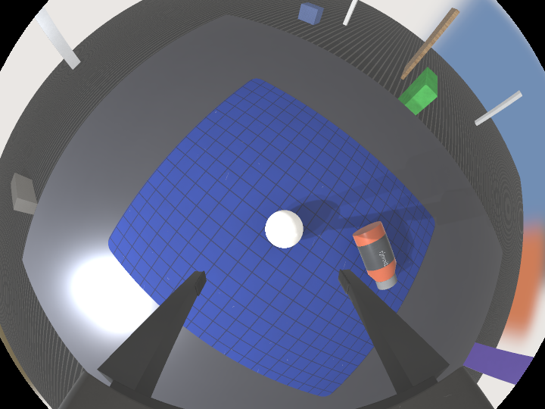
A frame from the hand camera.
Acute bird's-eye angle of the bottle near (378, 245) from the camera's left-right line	65 deg
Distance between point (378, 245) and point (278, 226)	12.3 cm
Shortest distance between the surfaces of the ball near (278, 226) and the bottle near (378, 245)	6.9 cm
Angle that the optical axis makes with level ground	78 deg
